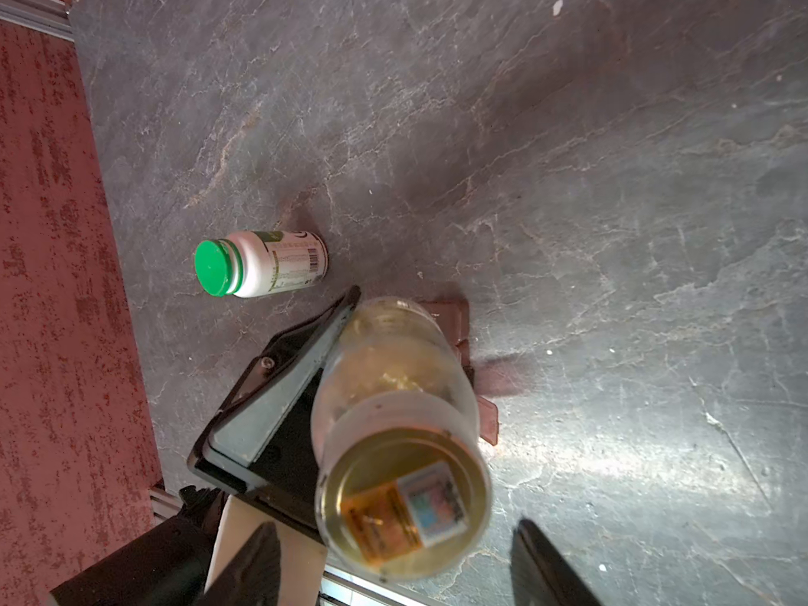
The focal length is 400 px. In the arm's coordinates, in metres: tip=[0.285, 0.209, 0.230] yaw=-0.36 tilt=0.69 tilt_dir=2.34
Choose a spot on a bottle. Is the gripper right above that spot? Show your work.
Bottle: pixel (246, 265)
Spot straight below the gripper: (582, 347)
Error right in the picture ~ -0.223 m
Error up in the picture ~ 0.048 m
Picture right, in the arm's axes = (cos(yaw), sin(yaw)) = (cos(-0.36), sin(-0.36)) = (0.936, -0.352)
Picture up, in the arm's axes = (-sin(yaw), cos(yaw)) = (0.352, 0.936)
Move = error right * picture right + error up * picture up = -0.223 * (0.936, -0.352) + 0.048 * (0.352, 0.936) = (-0.192, 0.123) m
New position = tip + move = (0.285, 0.209) + (-0.192, 0.123) = (0.093, 0.332) m
Length of the move = sqrt((-0.192)**2 + 0.123**2) = 0.228 m
Lined up (within 0.02 m)? 0.228 >= 0.02, so no
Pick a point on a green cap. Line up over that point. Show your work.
Green cap: pixel (211, 258)
Spot straight below the gripper: (582, 347)
Error right in the picture ~ -0.239 m
Error up in the picture ~ 0.053 m
Picture right, in the arm's axes = (cos(yaw), sin(yaw)) = (cos(-0.36), sin(-0.36)) = (0.936, -0.352)
Picture up, in the arm's axes = (-sin(yaw), cos(yaw)) = (0.352, 0.936)
Move = error right * picture right + error up * picture up = -0.239 * (0.936, -0.352) + 0.053 * (0.352, 0.936) = (-0.205, 0.134) m
New position = tip + move = (0.285, 0.209) + (-0.205, 0.134) = (0.080, 0.343) m
Length of the move = sqrt((-0.205)**2 + 0.134**2) = 0.245 m
Lined up before moving (within 0.02 m)? 0.245 >= 0.02, so no
